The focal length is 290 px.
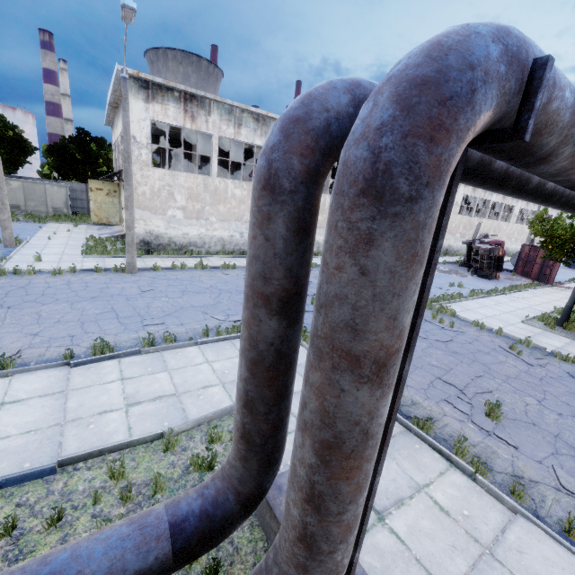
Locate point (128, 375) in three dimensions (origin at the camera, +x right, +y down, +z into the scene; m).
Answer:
(-3.72, 2.08, 6.75)

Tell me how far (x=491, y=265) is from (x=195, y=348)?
2567 centimetres

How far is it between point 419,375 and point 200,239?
16622mm

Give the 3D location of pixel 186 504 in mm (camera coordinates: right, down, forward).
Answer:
(-1015, 2179, 2887)

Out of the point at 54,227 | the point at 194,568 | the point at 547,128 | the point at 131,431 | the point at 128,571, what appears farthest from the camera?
the point at 54,227

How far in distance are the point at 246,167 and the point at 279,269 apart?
40.4m

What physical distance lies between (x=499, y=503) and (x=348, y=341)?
18.1 feet

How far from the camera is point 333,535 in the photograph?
196 cm

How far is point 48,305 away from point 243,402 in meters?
10.5

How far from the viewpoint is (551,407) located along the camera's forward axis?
7.52 m

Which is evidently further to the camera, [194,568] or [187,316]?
[187,316]

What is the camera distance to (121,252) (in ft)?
57.9

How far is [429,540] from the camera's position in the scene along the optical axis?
13.3ft

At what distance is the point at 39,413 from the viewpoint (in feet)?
17.7

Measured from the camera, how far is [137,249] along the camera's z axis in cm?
1802

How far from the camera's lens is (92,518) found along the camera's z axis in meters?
3.82

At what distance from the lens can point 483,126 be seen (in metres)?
1.55

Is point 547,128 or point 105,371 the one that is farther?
point 105,371

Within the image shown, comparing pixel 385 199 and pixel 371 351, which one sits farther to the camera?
pixel 371 351

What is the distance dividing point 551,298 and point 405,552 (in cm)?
2395

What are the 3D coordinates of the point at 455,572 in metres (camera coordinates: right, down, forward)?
(2.16, 3.68, 3.71)

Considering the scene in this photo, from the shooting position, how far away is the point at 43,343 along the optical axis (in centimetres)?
762

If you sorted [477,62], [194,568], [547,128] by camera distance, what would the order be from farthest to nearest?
[194,568]
[547,128]
[477,62]
